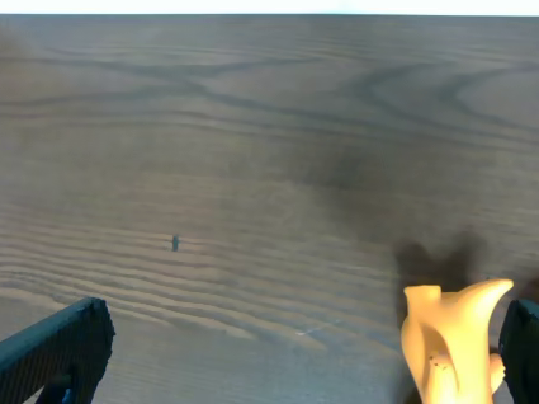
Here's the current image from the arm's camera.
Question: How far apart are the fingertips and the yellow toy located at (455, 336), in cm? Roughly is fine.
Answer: 22 cm.

